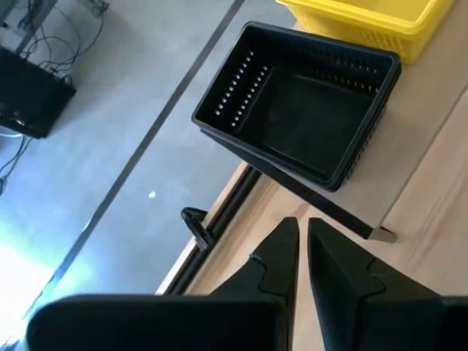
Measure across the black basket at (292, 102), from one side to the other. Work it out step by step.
Physical size ≈ 12.2 cm
Opposite edges: (266, 160), (323, 37)
Size in pixels = √((323 − 266)² + (160 − 37)²) = 136 px
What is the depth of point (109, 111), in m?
2.15
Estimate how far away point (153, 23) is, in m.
2.23
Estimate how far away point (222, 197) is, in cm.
50.6
